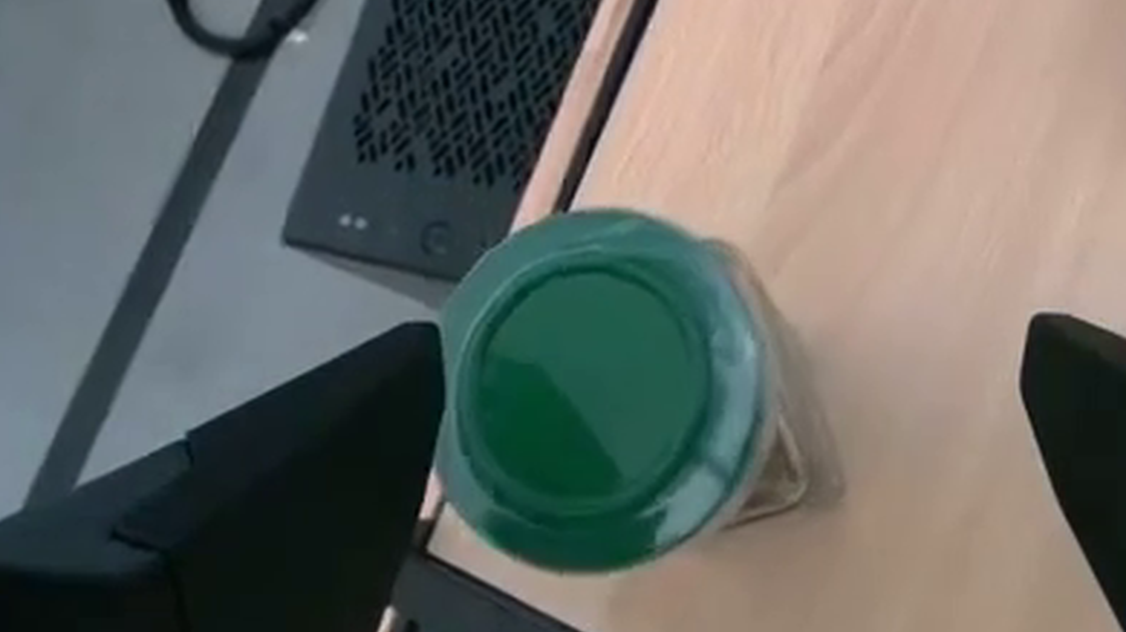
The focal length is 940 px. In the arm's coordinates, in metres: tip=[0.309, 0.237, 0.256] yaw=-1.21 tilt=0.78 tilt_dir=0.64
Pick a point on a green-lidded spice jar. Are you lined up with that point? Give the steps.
Green-lidded spice jar: pixel (633, 422)
Spot straight below the gripper: (749, 363)
Gap right in the picture: about -0.013 m
Gap up in the picture: about -0.007 m
Picture right, in the arm's axes = (cos(yaw), sin(yaw)) = (cos(-1.21), sin(-1.21)) = (0.353, -0.936)
Picture up, in the arm's axes = (-sin(yaw), cos(yaw)) = (0.936, 0.353)
Move = gap right * picture right + gap up * picture up = -0.013 * (0.353, -0.936) + (-0.007) * (0.936, 0.353) = (-0.011, 0.010) m
Target = tip + move = (0.309, 0.237) + (-0.011, 0.010) = (0.298, 0.247) m
Length of the move = sqrt((-0.011)^2 + 0.010^2) = 0.015 m
Lined up (within 0.02 m)? 0.015 < 0.02, so yes
